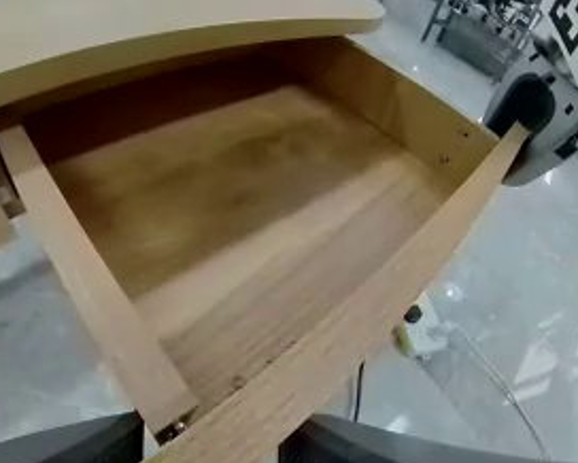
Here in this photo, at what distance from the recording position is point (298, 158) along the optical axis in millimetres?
222

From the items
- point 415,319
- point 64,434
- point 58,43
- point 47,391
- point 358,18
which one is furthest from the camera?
point 415,319

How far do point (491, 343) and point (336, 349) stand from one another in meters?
0.779

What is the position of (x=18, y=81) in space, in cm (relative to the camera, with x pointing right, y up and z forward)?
(-11.3, 7.0, 10.2)

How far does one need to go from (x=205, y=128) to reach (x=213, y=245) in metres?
0.098

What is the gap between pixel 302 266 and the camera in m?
0.166

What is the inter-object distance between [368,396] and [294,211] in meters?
0.469

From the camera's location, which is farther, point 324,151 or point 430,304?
point 430,304

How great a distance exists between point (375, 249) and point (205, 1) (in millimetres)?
203

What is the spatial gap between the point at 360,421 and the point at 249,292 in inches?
18.44

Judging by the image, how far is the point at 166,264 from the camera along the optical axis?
0.144 meters

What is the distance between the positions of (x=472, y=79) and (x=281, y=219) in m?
2.527

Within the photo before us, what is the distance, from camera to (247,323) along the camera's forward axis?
0.464ft

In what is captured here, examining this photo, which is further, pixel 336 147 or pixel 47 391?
pixel 47 391

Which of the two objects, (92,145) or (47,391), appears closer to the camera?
(92,145)

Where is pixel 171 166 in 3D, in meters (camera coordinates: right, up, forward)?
(-0.069, 0.040, 0.181)

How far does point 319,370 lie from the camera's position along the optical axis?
9.3 centimetres

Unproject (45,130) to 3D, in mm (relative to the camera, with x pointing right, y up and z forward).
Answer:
(-154, 70, 166)

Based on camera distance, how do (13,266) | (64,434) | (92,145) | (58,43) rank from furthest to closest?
(13,266) → (92,145) → (58,43) → (64,434)

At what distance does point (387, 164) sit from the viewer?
25.0 cm

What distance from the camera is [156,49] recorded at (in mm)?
148

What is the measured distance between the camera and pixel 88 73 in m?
0.127

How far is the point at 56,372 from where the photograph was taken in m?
0.375
